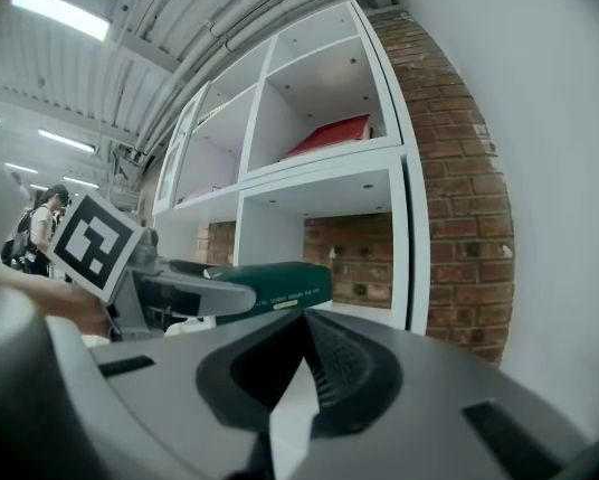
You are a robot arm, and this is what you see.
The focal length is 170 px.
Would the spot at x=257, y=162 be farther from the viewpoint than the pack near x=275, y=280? yep
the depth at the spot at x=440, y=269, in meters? I'd say 0.364 meters.
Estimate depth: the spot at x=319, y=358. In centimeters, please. About 9.0 centimeters.
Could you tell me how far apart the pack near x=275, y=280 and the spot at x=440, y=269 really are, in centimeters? Somewhere around 43.3 centimeters.
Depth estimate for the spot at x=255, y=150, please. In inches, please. 12.7 inches, roughly.
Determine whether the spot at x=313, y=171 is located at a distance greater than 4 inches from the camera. yep
